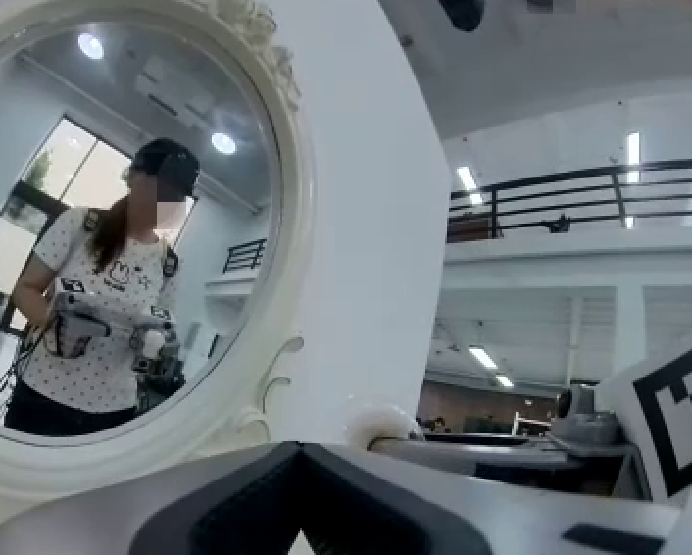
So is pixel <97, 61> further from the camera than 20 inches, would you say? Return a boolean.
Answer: False
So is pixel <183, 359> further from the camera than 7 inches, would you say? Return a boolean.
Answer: True
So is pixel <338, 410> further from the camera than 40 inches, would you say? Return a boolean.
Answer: False
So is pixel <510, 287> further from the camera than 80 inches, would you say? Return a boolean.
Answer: True
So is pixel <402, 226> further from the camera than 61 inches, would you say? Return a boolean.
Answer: False
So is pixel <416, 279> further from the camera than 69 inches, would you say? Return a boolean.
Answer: False
